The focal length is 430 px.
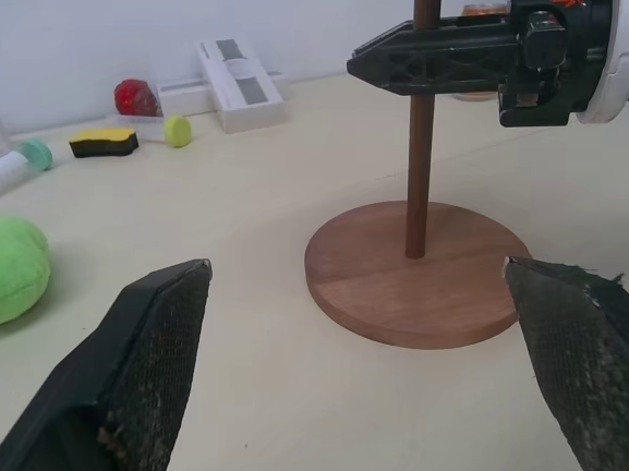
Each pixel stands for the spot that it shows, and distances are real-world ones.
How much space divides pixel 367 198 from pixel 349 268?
11.2cm

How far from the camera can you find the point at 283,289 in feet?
0.90

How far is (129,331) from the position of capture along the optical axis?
0.07 metres

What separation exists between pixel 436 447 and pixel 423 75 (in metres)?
0.16

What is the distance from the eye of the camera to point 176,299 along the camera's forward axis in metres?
0.08

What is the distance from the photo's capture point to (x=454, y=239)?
0.29m

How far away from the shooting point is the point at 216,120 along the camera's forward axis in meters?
0.60

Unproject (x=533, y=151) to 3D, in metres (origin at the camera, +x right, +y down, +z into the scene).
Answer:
(0.226, -0.088, 0.438)

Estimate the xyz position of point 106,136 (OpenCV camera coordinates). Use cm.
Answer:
(-24.1, -11.5, 49.8)

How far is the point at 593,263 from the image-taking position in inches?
10.97

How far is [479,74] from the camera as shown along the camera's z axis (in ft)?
0.59

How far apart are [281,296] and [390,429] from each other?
4.27 inches

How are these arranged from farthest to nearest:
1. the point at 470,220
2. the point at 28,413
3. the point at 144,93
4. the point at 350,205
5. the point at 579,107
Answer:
the point at 144,93 → the point at 350,205 → the point at 470,220 → the point at 579,107 → the point at 28,413

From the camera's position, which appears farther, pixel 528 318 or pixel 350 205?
pixel 350 205

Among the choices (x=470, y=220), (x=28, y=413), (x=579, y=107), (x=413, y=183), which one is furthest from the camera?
(x=470, y=220)

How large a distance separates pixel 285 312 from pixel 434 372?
0.09 metres

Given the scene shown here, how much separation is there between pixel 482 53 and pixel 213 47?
54.2cm

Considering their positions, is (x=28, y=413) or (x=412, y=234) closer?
(x=28, y=413)

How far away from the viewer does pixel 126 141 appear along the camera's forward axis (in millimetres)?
496

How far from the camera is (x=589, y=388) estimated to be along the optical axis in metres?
0.07

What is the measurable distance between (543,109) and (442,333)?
0.12 metres

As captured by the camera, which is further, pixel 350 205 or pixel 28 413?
pixel 350 205

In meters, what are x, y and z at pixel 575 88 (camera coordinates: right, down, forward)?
(0.106, -0.060, 0.172)
